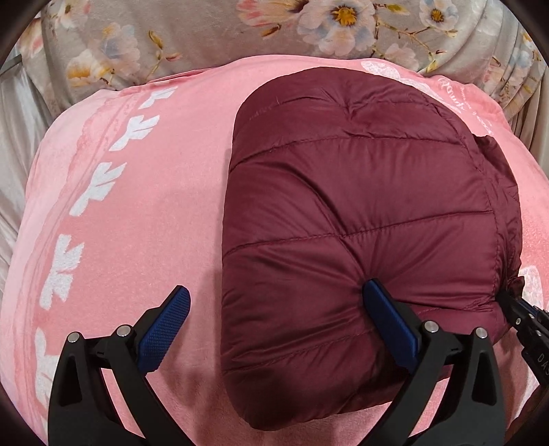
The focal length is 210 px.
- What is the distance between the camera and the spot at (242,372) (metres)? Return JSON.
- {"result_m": 0.081}
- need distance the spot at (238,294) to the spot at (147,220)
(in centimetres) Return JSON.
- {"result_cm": 15.4}
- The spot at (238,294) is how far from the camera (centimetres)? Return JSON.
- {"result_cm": 9.9}
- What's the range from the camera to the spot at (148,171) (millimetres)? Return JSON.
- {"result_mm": 248}
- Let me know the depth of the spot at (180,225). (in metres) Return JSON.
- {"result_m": 0.182}
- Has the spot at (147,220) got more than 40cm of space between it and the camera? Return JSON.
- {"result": false}
